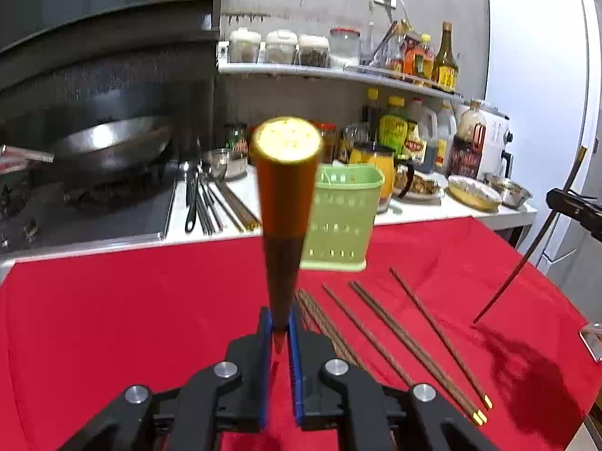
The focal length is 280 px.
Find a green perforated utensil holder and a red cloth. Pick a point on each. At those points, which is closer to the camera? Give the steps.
Green perforated utensil holder: at (347, 190), depth ~ 33.2 cm
Red cloth: at (69, 331), depth ~ 26.3 cm
Compare the depths: 26.3 < 33.2
Closer to the camera: red cloth
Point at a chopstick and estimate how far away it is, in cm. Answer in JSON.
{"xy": [420, 306], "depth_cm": 32.8}
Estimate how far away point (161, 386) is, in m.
0.229
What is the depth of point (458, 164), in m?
0.761
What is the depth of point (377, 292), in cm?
35.8
